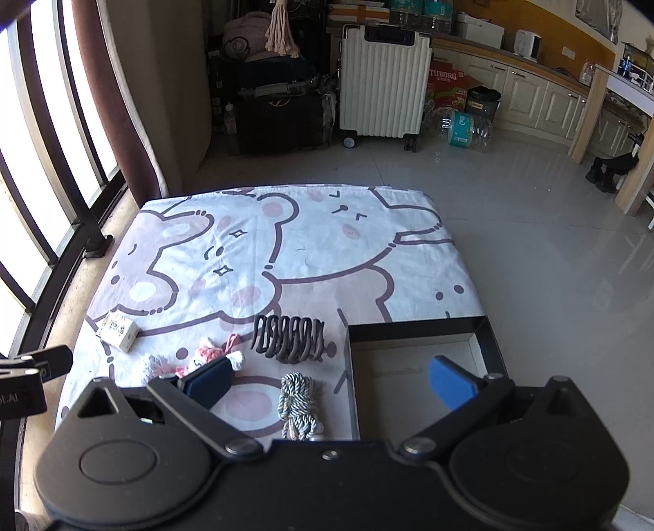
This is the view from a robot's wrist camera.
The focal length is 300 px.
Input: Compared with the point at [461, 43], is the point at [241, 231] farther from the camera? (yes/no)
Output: No.
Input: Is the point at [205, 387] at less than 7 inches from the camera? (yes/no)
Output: Yes.
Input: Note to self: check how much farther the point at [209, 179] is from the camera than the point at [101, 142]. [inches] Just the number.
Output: 16.7
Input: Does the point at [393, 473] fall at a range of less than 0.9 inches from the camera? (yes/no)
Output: No.
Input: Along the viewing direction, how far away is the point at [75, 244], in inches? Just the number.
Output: 20.8
